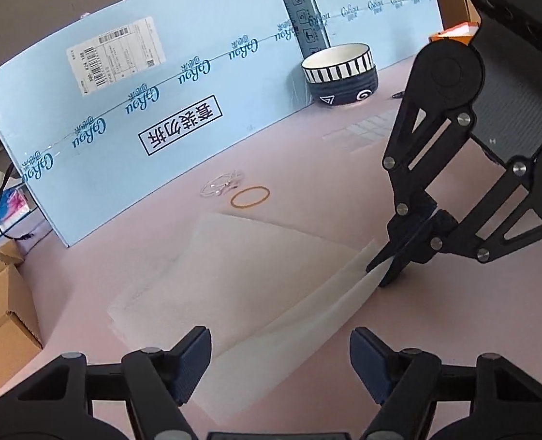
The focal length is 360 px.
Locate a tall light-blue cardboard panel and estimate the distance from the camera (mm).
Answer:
[161,117], 490 mm

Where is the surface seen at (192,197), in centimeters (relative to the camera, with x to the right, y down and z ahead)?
(-9.7, -2.8, 43.8)

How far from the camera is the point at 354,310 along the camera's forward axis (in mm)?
208

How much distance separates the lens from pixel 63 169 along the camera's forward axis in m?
0.435

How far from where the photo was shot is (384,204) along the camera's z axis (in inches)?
11.39

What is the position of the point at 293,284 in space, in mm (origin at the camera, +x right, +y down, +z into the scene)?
(16, 44, 247)

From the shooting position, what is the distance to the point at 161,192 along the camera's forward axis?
1.627ft

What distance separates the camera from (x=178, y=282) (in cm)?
29.6

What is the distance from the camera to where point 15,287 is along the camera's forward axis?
32.8 cm

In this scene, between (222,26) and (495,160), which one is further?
(222,26)

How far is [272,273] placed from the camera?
0.264m

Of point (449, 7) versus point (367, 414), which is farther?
point (449, 7)

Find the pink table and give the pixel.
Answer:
[495,320]

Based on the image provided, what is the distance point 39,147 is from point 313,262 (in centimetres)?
39.3

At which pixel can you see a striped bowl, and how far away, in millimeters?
(343, 74), 493 millimeters

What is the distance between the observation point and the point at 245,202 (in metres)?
0.375

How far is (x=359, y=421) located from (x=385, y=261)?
100mm

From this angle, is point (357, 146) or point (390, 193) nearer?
point (390, 193)

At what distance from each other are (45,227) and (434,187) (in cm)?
61.1

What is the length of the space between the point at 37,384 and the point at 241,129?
52.5 centimetres

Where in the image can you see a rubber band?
(251,197)
